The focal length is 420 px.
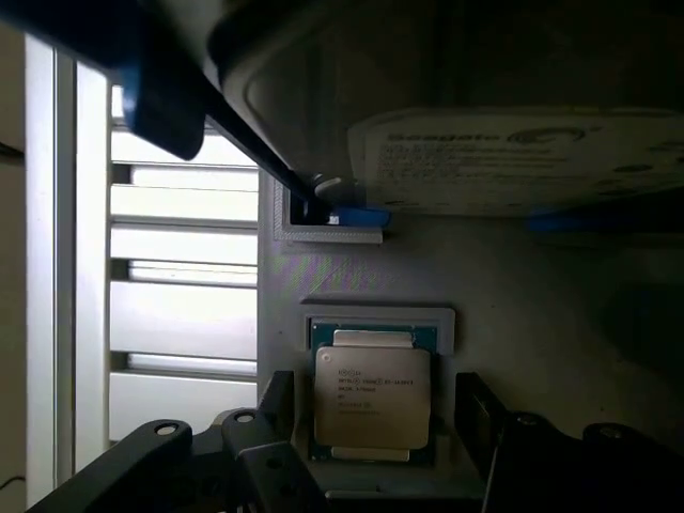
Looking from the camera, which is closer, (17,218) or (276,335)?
(276,335)

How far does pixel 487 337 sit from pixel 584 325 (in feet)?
0.118

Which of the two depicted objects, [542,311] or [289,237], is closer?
[289,237]

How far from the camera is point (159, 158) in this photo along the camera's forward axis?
16.9 centimetres

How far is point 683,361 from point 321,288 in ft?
0.452

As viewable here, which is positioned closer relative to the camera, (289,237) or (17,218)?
(289,237)

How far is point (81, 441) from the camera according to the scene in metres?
0.177

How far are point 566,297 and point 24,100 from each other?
0.239 meters

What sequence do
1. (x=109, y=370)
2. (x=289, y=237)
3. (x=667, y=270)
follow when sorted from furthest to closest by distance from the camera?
(x=109, y=370) > (x=667, y=270) > (x=289, y=237)

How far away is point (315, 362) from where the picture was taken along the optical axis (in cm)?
14.9

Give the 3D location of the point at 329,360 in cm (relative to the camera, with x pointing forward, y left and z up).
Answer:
(14.7, 0.4, -3.5)

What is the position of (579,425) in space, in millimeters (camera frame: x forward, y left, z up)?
(160, -92, -63)

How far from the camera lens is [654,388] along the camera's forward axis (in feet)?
0.514

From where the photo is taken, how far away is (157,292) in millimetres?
172

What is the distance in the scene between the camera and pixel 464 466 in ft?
0.530

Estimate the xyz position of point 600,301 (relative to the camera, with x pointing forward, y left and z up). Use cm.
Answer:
(15.6, -9.6, -1.5)

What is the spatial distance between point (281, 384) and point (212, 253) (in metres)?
0.066

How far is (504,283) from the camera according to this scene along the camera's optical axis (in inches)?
6.18

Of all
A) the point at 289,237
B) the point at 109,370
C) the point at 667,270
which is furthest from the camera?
the point at 109,370

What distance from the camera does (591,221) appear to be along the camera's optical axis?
0.134 m

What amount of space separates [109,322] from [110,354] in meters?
0.014

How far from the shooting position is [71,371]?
6.95 inches

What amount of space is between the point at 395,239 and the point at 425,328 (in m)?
0.035
